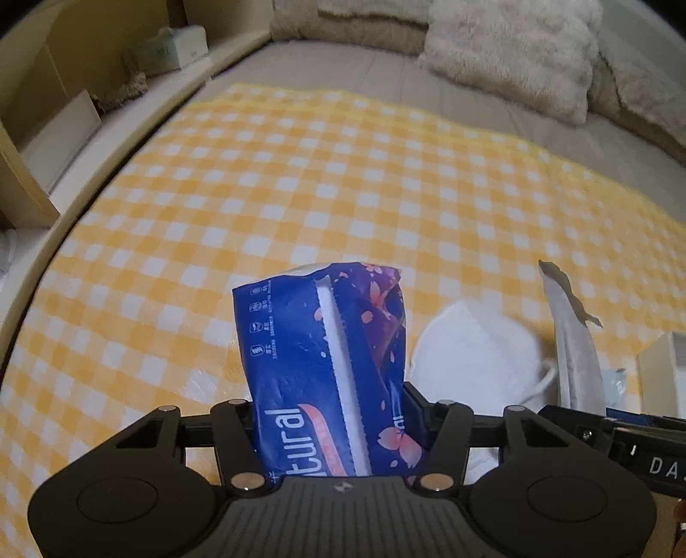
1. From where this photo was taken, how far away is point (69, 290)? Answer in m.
It's about 0.196 meters away.
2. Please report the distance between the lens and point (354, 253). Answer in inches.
Point (354, 253) sits about 9.5 inches away.
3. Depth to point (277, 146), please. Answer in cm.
29.8 centimeters, roughly.
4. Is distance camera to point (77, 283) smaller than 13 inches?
yep
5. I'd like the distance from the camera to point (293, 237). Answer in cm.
About 24.2 centimeters.
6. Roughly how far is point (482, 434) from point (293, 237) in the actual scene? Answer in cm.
It's about 19.8 centimeters.
